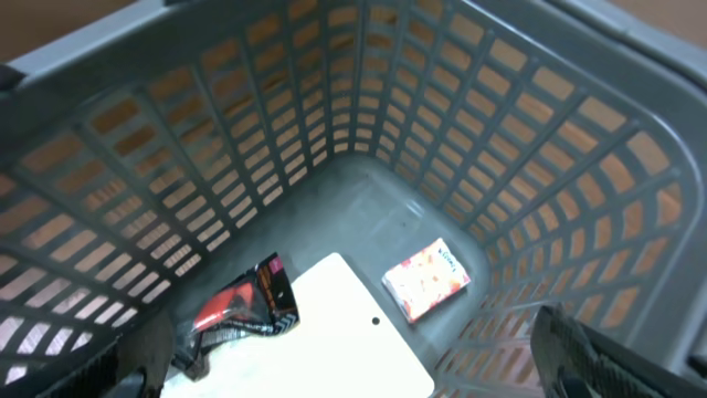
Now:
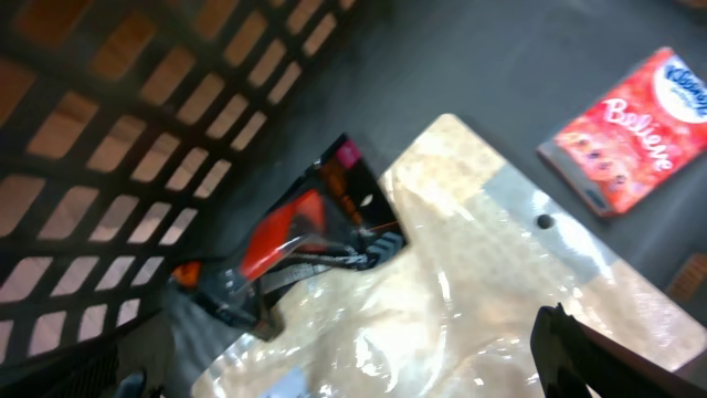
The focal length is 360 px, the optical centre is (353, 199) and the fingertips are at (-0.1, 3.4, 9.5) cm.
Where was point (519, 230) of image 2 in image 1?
[362, 323]
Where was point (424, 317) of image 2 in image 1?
[298, 370]
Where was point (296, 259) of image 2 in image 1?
[229, 324]
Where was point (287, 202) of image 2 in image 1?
[231, 287]
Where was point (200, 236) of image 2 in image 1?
[165, 301]
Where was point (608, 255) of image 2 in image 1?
[405, 346]
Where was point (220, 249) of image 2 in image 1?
[176, 313]
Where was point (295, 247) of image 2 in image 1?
[230, 314]
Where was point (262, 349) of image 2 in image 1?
[189, 386]
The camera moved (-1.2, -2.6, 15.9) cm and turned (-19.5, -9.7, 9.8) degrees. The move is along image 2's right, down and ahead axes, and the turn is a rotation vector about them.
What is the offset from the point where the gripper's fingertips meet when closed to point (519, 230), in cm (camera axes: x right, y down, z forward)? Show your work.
In image 1: (362, 323)
Lens distortion: small
Corrected for the turn = (362, 323) rotated by (19.5, 9.7, -9.8) degrees = (432, 189)
Parallax in x = 432 - 519 = -87 px
Pixels from centre = 432 - 353 = 79 px
Depth = (focal length · move right - pixels from centre · move ahead) / parallax = (360 · (-1.2) - 79 · 15.9) / (-87) = (-432 - 1256.1) / (-87) = -1688.1 / (-87) = 19.4 cm
Right of the camera = (x - centre x) · depth / focal length = (519 - 353) · 19.4 / 360 = 8.9 cm
Down from the camera = (y - centre y) · depth / focal length = (230 - 199) · 19.4 / 360 = 1.7 cm
From the fingertips = (right, down, depth) - fingertips = (8.9, 1.7, 19.4) - (-0.1, 3.4, 9.5) = (9.0, -1.7, 9.9) cm
Between the fingers? no
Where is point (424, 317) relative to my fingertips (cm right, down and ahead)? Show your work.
In image 1: (298, 370)
Lens distortion: small
Corrected for the turn = (298, 370) rotated by (19.5, 9.7, -9.8) degrees = (379, 237)
Parallax in y = 237 - 317 = -80 px
Pixels from centre = 237 - 199 = 38 px
Depth = (focal length · move down - pixels from centre · move ahead) / parallax = (360 · (-2.6) - 38 · 15.9) / (-80) = (-936 - 604.2) / (-80) = -1540.2 / (-80) = 19.3 cm
Right of the camera = (x - centre x) · depth / focal length = (424 - 353) · 19.3 / 360 = 3.8 cm
Down from the camera = (y - centre y) · depth / focal length = (317 - 199) · 19.3 / 360 = 6.3 cm
From the fingertips = (right, down, depth) - fingertips = (3.8, 6.3, 19.3) - (-0.1, 3.4, 9.5) = (3.9, 2.9, 9.8) cm
Between the fingers? no
